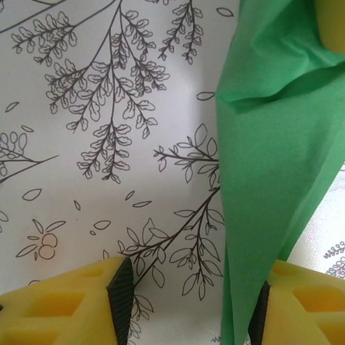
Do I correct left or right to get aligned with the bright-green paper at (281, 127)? Right.
